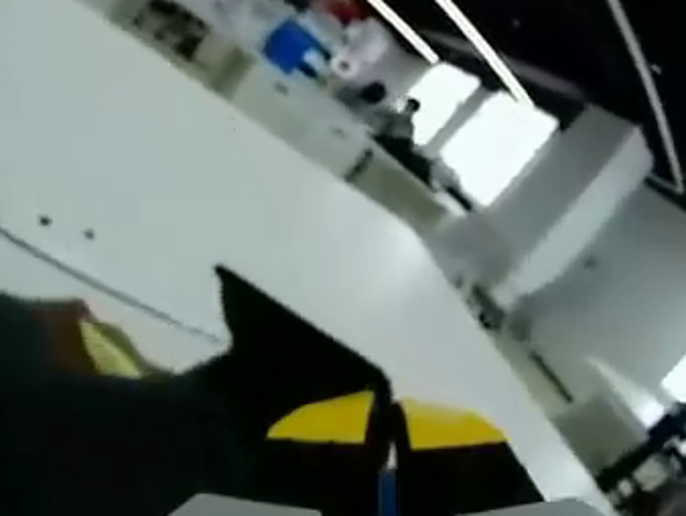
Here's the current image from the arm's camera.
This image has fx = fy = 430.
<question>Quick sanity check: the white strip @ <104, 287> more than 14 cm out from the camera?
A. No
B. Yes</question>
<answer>B.</answer>
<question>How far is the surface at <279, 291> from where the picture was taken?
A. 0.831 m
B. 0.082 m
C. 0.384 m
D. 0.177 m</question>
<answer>C.</answer>
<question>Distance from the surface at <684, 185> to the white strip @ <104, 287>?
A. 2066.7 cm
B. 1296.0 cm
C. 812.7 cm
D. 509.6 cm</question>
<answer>D.</answer>
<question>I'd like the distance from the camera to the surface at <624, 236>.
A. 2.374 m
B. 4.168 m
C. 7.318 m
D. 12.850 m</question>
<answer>B.</answer>
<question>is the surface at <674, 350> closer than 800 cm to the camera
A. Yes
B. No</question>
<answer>A.</answer>
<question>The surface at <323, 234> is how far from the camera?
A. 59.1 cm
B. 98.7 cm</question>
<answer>A.</answer>
